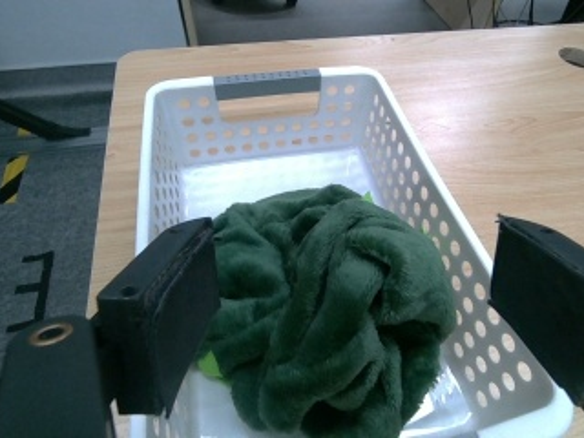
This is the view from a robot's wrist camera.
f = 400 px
> Which of these is closer to the viewer: the spot at (442, 150) or the spot at (449, 362)? Reply in plain English.
Should be the spot at (449, 362).
> What is the distance between the camera and the spot at (305, 371)? Measure in cm. No need to be exact. Reply in plain English.
Depth: 16 cm.
> I need to know which is nearer the camera, the spot at (150, 62) or the spot at (495, 203). Reply in plain English.
The spot at (495, 203), it seems.
> Give me the depth of the spot at (499, 185). Measure in cm. No need to be exact. Reply in plain English.
I'd say 33 cm.
> How far into the scene is the spot at (61, 106), counting from the camera? Measure in cm. No need to be exact. Reply in plain English.
133 cm, roughly.
> Estimate how far the spot at (442, 150) lies from the spot at (449, 362) in the physical scene. Measure in cm. No need to be exact. Reply in plain English.
That's roughly 20 cm.
> What's the as-the-crow-flies distance from the spot at (305, 371) to the spot at (499, 185)? Measure in cm. No need to be exact. Reply in plain English.
It's about 26 cm.
